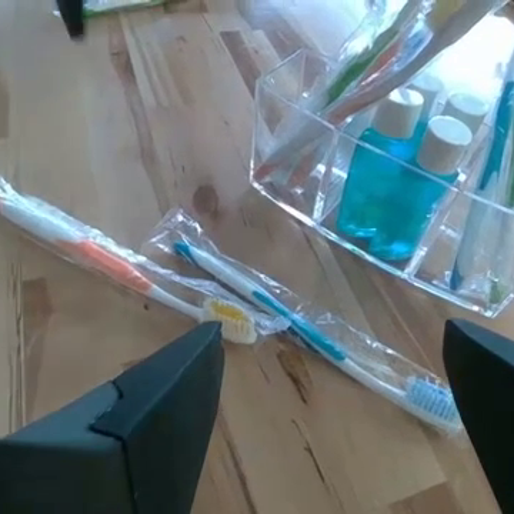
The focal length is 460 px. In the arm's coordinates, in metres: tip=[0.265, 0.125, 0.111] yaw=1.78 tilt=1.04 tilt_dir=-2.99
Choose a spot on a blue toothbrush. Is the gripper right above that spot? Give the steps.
Blue toothbrush: pixel (310, 331)
Where the gripper would land: (295, 470)
Gap right in the image ≈ 0.007 m
Gap up in the image ≈ 0.069 m
Image right, in the arm's axes = (cos(yaw), sin(yaw)) = (cos(1.78), sin(1.78)) = (-0.208, 0.978)
Image up, in the arm's axes = (-sin(yaw), cos(yaw)) = (-0.978, -0.208)
Move = gap right × image right + gap up × image up = 0.007 × (-0.208, 0.978) + 0.069 × (-0.978, -0.208) = (-0.069, -0.008) m
New position = tip + move = (0.265, 0.125) + (-0.069, -0.008) = (0.196, 0.117) m
Length of the move = √((-0.069)² + (-0.008)²) = 0.069 m
Lined up (within 0.02 m)? 0.069 ≥ 0.02, so no
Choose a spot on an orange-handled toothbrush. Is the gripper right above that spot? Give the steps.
Orange-handled toothbrush: pixel (82, 250)
Where the gripper would land: (295, 470)
Gap right in the image ≈ -0.122 m
Gap up in the image ≈ 0.112 m
Image right, in the arm's axes = (cos(yaw), sin(yaw)) = (cos(1.78), sin(1.78)) = (-0.208, 0.978)
Image up, in the arm's axes = (-sin(yaw), cos(yaw)) = (-0.978, -0.208)
Move = gap right × image right + gap up × image up = -0.122 × (-0.208, 0.978) + 0.112 × (-0.978, -0.208) = (-0.084, -0.143) m
New position = tip + move = (0.265, 0.125) + (-0.084, -0.143) = (0.181, -0.018) m
Length of the move = √((-0.084)² + (-0.143)²) = 0.166 m
Lined up (within 0.02 m)? 0.166 ≥ 0.02, so no
